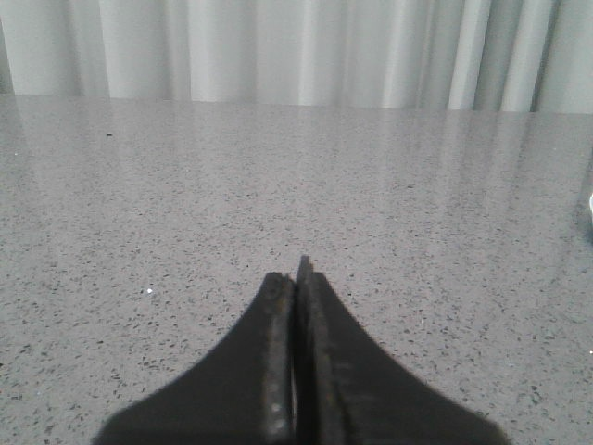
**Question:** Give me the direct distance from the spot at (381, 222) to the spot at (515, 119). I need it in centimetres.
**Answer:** 44.1

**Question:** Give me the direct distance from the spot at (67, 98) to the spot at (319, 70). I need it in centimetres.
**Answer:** 40.0

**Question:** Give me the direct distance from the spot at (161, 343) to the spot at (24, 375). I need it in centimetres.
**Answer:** 5.8

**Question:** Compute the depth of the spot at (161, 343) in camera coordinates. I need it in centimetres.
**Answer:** 22.0

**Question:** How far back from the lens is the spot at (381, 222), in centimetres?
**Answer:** 34.6

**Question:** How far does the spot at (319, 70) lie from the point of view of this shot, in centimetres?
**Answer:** 71.5

